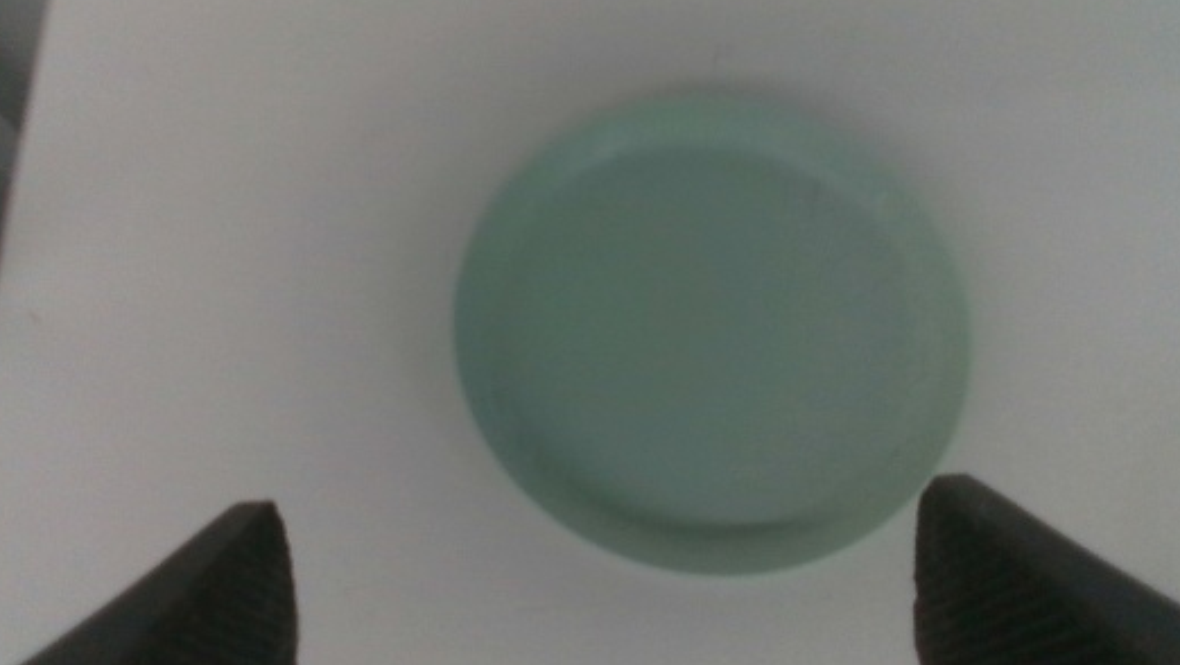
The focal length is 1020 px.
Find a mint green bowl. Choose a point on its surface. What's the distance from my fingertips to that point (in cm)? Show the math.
Where the fingertips would meet: pixel (614, 566), depth: about 11.9 cm
Mint green bowl: pixel (713, 317), depth: about 38.1 cm
Ahead = object depth - fingertip depth = 38.1 - 11.9 = 26.2 cm
Right of the fingertips: about 4.6 cm
Down from the fingertips: about -2.4 cm
Straight-line distance = sqrt(ahead^2 + right^2 + down^2) = sqrt(26.2^2 + 4.6^2 + (-2.4)^2) = 26.7 cm
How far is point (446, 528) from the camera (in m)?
0.356
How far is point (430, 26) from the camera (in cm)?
43.5
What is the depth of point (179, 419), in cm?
37.0
